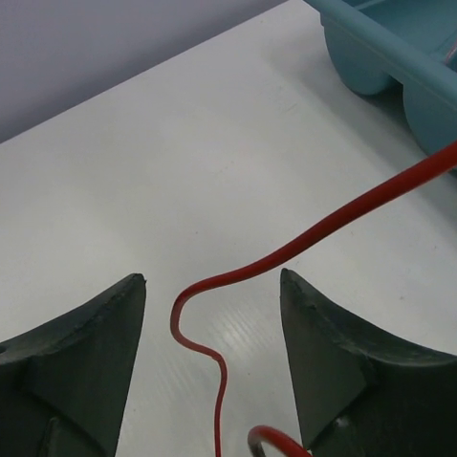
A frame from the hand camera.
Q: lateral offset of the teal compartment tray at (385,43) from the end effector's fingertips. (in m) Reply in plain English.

Probably 0.126 m to the right.

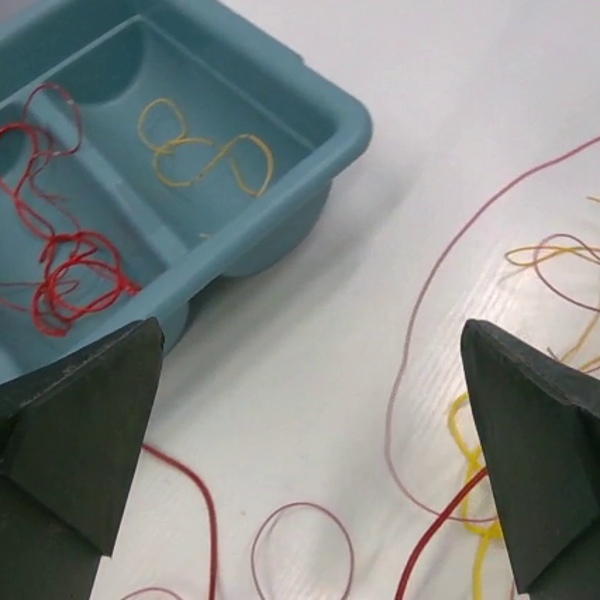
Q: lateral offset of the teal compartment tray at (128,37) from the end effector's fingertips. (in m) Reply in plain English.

Probably 0.165 m to the left.

